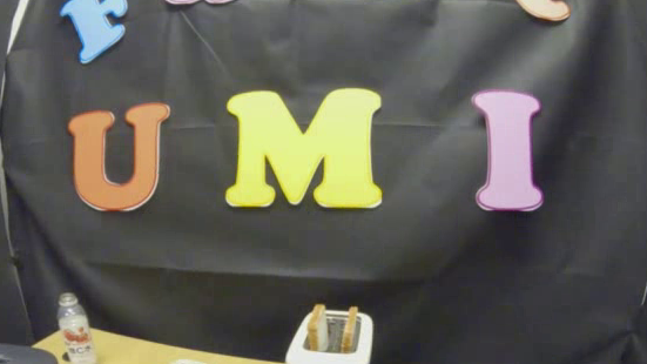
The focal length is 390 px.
If I'm looking through this camera, how far away is the small bottle @ (78, 330)? Round it. 55 centimetres
Give me the depth of the spot at pixel (459, 235). Round it. 79 centimetres
Taking depth into account, what's the distance between the small bottle @ (78, 330) and the spot at pixel (28, 324)? Round it. 51 centimetres
